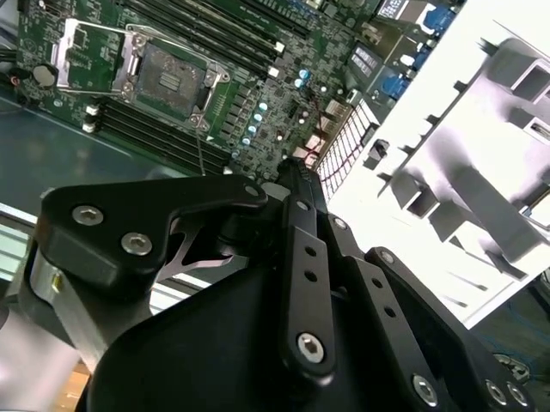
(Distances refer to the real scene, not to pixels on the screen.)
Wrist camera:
[INFO] straight-line distance the spot at column 282, row 262 to the spot at column 49, row 312: 0.06 m
[INFO] depth of the spot at column 312, row 397: 0.06 m
[INFO] range offset the spot at column 301, row 149 behind the spot at column 282, row 262: 0.24 m
[INFO] depth gap the spot at column 482, row 152 vs the spot at column 259, row 324: 0.29 m
[INFO] the spot at column 49, row 312 camera range: 0.08 m
